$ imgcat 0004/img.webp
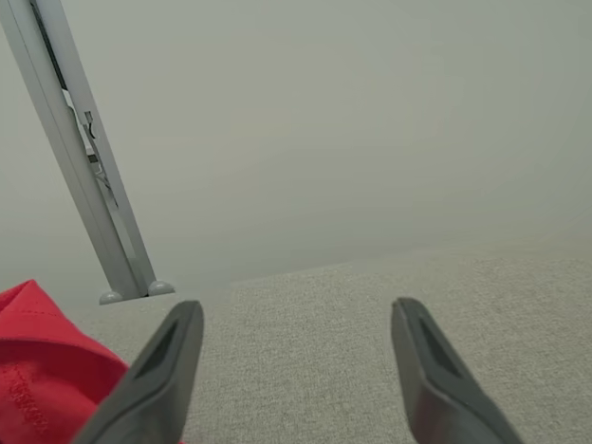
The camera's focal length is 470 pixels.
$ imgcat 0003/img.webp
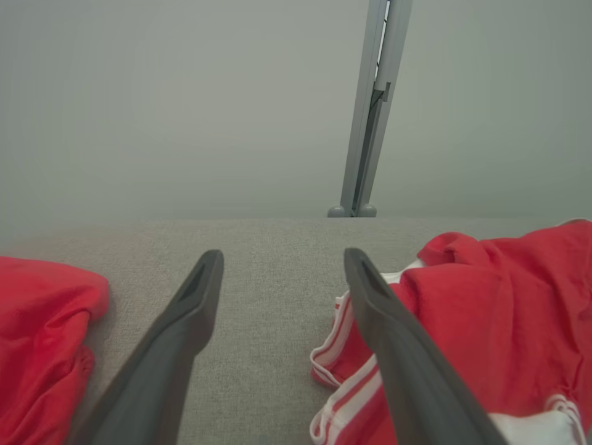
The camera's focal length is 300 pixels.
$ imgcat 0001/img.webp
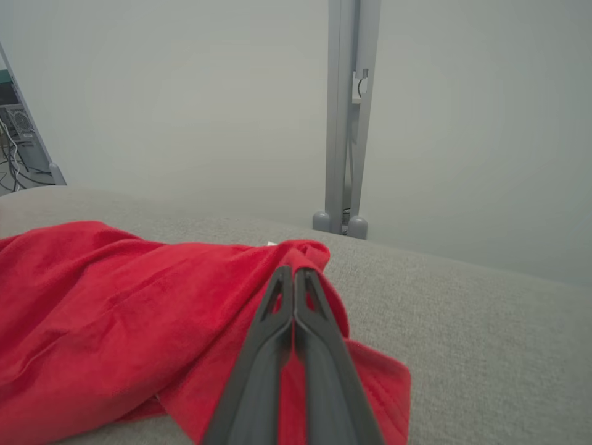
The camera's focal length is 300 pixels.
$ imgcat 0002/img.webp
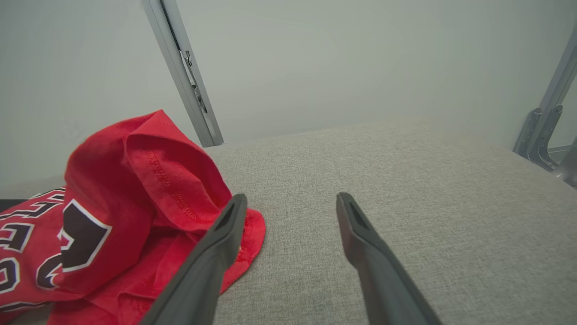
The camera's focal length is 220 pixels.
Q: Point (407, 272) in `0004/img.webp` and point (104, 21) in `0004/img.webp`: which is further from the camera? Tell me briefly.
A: Point (104, 21) in `0004/img.webp`, by depth.
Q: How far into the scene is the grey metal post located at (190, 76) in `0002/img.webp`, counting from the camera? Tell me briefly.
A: Looks like 59.9 centimetres.
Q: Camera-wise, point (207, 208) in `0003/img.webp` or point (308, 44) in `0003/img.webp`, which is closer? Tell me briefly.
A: point (308, 44) in `0003/img.webp`
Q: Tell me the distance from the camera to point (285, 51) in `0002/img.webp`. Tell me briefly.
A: Approximately 56.2 centimetres.
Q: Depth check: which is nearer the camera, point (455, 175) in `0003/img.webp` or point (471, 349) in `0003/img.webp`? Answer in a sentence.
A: Point (471, 349) in `0003/img.webp` is nearer.
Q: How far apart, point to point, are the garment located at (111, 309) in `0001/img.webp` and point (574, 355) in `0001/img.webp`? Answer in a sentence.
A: The distance is about 29.3 centimetres.
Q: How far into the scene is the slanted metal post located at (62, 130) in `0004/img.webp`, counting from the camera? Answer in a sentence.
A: The slanted metal post located at (62, 130) in `0004/img.webp` sits about 63.4 centimetres away.
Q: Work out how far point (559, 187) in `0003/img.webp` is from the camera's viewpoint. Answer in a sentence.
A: It's 72.2 centimetres away.
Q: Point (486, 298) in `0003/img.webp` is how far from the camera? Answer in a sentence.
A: I'd say 15.7 centimetres.
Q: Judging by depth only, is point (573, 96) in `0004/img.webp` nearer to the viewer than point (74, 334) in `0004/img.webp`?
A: No.
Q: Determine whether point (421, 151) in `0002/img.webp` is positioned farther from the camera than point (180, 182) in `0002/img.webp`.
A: Yes.
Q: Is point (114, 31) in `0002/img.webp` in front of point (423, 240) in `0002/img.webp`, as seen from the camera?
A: No.
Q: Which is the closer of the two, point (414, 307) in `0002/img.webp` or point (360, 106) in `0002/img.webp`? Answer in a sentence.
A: Point (414, 307) in `0002/img.webp` sits closer.
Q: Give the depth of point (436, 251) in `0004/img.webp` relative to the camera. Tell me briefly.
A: Approximately 42.5 centimetres.
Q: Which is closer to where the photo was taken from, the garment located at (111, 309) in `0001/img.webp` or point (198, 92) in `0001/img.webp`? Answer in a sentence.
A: It looks like the garment located at (111, 309) in `0001/img.webp` is nearer.
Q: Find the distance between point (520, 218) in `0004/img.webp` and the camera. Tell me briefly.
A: 69.7 centimetres, roughly.
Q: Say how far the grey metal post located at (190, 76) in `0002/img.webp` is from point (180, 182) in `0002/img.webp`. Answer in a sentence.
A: I'd say 55.3 centimetres.
